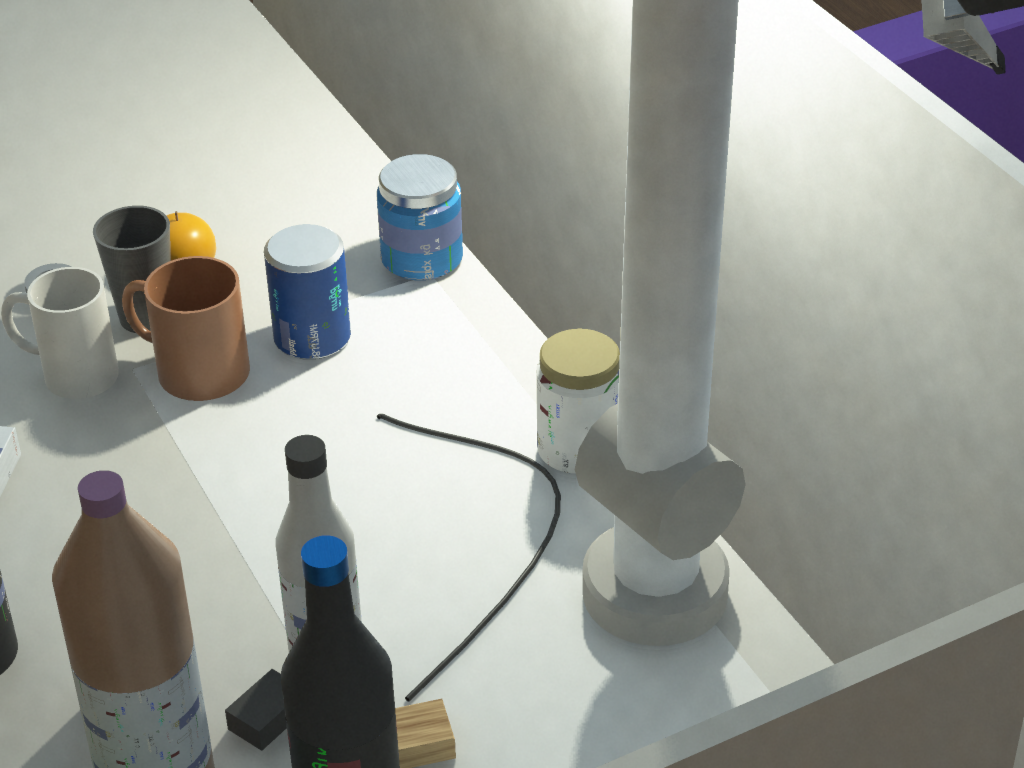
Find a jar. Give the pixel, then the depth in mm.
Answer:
(573, 392), 1790 mm

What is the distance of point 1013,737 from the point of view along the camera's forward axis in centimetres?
147.6

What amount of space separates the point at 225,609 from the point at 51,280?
39.1 centimetres

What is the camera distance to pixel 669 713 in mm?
1640

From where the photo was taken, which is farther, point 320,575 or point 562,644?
point 562,644

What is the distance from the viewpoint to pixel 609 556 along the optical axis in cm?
172.5

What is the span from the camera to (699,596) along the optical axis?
168.8 centimetres

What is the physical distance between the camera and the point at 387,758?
1456mm

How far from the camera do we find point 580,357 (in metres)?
1.800

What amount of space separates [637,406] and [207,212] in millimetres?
751

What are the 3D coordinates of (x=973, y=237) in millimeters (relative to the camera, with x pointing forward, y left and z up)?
(1735, -382, 121)

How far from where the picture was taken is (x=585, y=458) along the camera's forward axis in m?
1.647

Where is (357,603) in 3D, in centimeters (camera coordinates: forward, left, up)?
(163.2, 12.0, -17.1)

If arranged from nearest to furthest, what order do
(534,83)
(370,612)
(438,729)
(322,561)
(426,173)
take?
(322,561) < (438,729) < (370,612) < (426,173) < (534,83)

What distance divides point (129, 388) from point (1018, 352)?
80.7 centimetres

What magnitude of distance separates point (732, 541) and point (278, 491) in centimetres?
67.6

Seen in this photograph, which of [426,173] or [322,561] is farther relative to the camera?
[426,173]

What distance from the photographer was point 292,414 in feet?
6.307

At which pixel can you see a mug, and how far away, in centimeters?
(197, 338), 189.2 centimeters
